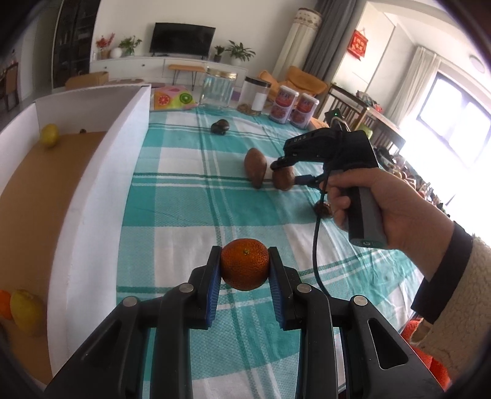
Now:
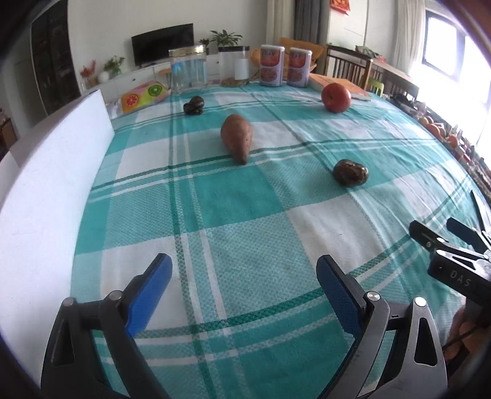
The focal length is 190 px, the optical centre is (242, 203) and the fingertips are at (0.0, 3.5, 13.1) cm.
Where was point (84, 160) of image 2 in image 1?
[134, 148]
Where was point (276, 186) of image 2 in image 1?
[278, 208]
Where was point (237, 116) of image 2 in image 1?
[257, 151]
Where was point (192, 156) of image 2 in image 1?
[221, 171]
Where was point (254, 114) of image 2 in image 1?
[264, 147]
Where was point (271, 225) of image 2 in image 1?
[273, 231]
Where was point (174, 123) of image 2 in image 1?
[202, 137]
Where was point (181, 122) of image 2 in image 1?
[208, 138]
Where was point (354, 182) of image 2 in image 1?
[326, 216]
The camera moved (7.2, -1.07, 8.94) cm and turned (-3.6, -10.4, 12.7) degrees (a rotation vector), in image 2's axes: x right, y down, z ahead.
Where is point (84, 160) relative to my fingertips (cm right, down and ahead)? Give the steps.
Match in image 1: (134, 148)
Lens distortion: too large to triangulate
Estimated depth ≈ 17.9 cm
Right of the camera ≈ -20.6 cm
Down from the camera ≈ -5.6 cm
From the fingertips = (right, down, depth) - fingertips = (-20.6, -5.6, 17.9) - (0.0, 3.5, 13.1) = (-20.6, -9.1, 4.8) cm
Between the fingers? no
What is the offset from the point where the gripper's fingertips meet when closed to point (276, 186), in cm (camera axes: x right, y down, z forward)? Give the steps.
Match in image 1: (278, 208)
Lens distortion: small
With the camera's turn undone = (278, 208) rotated by (3.6, 10.4, -12.7) degrees = (314, 184)
Parallax in x = 314 - 276 = 38 px
Pixels from centre = 314 - 242 = 72 px
Depth = (focal length · move right - pixels from centre · move ahead) / parallax = (190 · 7.2 - 72 · 8.94) / 38 = (1368 - 643.68) / 38 = 724.32 / 38 = 19.1 cm
Right of the camera = (x - centre x) · depth / focal length = (276 - 242) · 19.1 / 190 = 3.4 cm
Down from the camera = (y - centre y) · depth / focal length = (186 - 203) · 19.1 / 190 = -1.7 cm
From the fingertips = (right, down, depth) - fingertips = (3.4, -1.7, 19.1) - (0.0, 3.5, 13.1) = (3.4, -5.2, 6.0) cm
Between the fingers? no
